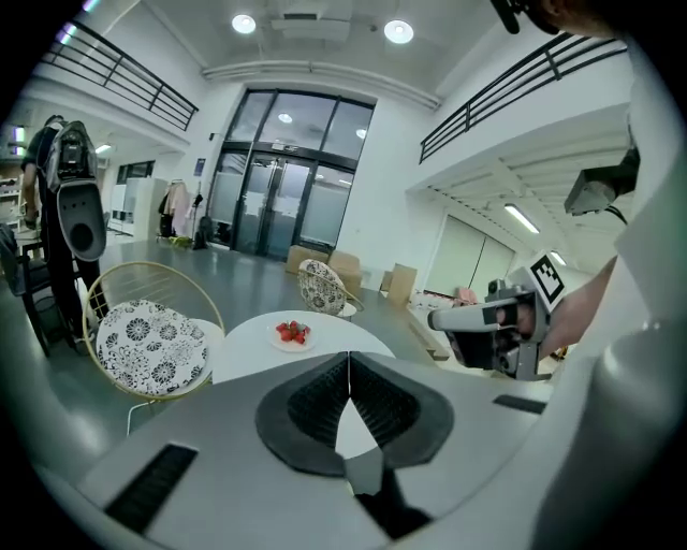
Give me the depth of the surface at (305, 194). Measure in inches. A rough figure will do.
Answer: 137 in, roughly.
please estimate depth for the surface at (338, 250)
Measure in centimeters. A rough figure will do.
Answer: Around 359 cm.
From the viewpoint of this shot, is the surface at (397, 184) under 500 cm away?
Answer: yes
